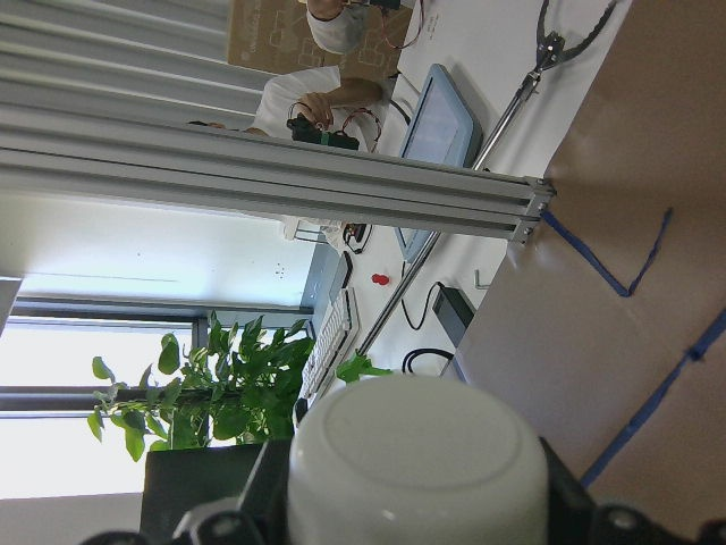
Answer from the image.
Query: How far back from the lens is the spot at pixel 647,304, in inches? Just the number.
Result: 16.9
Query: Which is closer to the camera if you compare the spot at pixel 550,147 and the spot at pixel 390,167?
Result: spot at pixel 390,167
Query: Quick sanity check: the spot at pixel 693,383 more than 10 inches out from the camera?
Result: yes
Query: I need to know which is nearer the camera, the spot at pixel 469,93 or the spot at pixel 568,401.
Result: spot at pixel 568,401
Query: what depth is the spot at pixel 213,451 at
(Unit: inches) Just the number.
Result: 37.7
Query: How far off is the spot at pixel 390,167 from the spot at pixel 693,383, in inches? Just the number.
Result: 11.6
